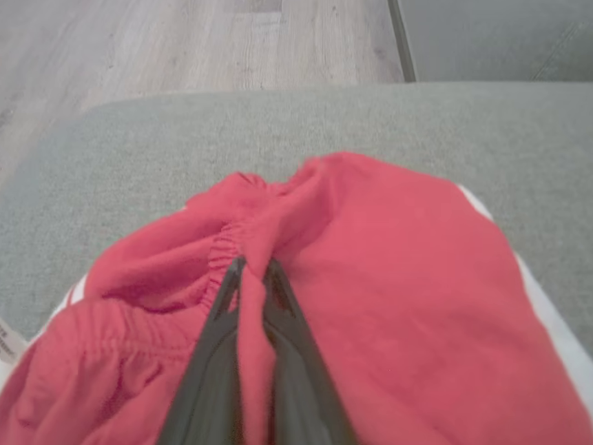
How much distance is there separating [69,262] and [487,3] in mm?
533

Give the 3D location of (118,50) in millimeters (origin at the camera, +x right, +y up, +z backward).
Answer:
(-477, 464, -868)

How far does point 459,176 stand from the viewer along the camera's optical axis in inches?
7.82

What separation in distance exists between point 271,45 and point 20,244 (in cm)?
83.9

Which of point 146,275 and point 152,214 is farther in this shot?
point 152,214

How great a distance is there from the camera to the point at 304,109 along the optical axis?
23.8 cm

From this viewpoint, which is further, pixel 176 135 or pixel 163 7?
pixel 163 7

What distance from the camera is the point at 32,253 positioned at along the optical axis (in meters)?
0.177

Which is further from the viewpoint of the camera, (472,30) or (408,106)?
(472,30)

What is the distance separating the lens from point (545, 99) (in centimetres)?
24.4

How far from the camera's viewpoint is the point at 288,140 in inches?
8.58

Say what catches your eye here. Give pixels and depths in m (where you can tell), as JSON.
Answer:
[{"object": "sofa cushion", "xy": [571, 150], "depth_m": 0.212}, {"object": "red garment", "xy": [399, 309]}]

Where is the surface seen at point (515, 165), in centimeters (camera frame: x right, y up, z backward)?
(12.2, 3.2, -20.4)

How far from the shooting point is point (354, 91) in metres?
0.250

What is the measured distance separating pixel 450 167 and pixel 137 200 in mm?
183

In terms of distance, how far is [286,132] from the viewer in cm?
22.3

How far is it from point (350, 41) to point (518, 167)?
2.601 ft

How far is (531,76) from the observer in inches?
15.41
